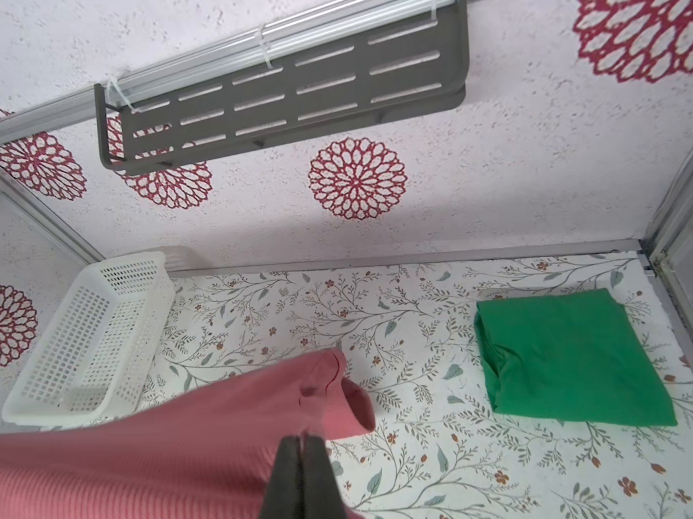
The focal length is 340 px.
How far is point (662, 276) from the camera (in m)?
0.516
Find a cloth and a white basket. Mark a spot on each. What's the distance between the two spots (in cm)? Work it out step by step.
Cloth: at (568, 368), depth ≈ 44.4 cm
White basket: at (88, 366), depth ≈ 78.5 cm
Offset in the image plane ≈ 86.0 cm
Depth offset = 78.5 − 44.4 = 34.1 cm
Total distance = √(offset in the image plane² + depth offset²) = √(86.0² + 34.1²) = 92.5 cm
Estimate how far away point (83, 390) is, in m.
0.748
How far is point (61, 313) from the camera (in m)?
0.763
